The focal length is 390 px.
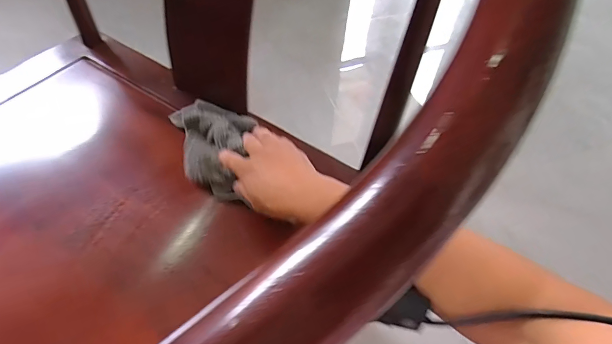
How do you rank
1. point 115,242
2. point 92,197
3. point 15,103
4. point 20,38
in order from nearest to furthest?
point 115,242, point 92,197, point 15,103, point 20,38

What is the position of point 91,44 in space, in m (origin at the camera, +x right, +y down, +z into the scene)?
(-0.347, -0.206, 0.625)

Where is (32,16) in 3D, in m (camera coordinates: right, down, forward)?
(-1.007, -0.570, 1.424)

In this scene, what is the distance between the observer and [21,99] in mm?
566

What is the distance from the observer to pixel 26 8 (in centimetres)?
144.5

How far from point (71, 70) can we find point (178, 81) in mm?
183

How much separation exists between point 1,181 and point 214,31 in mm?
314

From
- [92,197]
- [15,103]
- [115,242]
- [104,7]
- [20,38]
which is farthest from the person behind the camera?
[20,38]

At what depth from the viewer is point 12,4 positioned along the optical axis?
1450 mm

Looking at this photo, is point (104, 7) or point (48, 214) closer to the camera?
point (48, 214)

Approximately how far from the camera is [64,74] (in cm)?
59.5

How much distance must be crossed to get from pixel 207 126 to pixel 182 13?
5.48 inches

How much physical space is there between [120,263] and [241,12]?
0.974 feet

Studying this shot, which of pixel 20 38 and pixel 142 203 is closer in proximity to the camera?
pixel 142 203

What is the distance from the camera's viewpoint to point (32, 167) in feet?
1.580

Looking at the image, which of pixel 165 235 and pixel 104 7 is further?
pixel 104 7

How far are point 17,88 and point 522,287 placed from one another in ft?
2.290

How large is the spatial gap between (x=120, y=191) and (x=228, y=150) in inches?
5.44

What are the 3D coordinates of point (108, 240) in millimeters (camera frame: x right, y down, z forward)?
(-211, 73, 414)

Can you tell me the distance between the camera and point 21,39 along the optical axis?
4.531ft

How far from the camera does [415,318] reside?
1.039 feet

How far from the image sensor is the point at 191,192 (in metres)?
0.458

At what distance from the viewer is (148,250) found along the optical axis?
407mm
